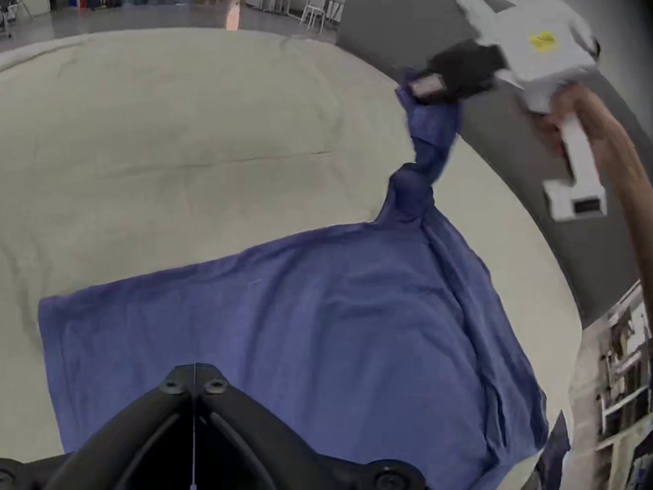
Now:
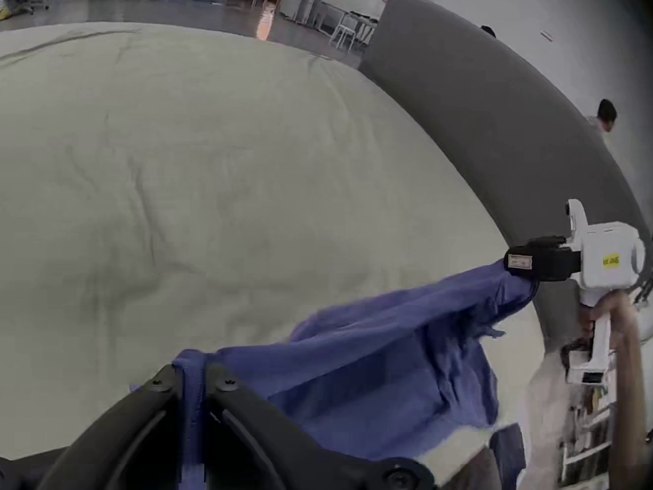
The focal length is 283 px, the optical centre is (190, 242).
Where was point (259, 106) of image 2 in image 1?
[226, 102]
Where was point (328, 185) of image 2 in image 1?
[328, 193]
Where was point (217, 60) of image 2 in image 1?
[173, 57]
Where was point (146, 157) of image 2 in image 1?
[78, 202]
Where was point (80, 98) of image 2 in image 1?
[8, 134]
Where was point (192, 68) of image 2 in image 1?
[142, 71]
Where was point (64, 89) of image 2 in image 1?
out of view
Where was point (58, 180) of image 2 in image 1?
out of view
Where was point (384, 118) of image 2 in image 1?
[375, 92]
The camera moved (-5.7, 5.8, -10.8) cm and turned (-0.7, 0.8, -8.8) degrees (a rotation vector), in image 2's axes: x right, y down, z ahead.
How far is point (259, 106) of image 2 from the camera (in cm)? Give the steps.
In image 1: (226, 102)
Lens distortion: too large to triangulate
Depth by eye ≈ 57.0 cm
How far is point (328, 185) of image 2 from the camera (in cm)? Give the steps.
In image 1: (328, 193)
Lens distortion: too large to triangulate
Depth by eye ≈ 44.8 cm
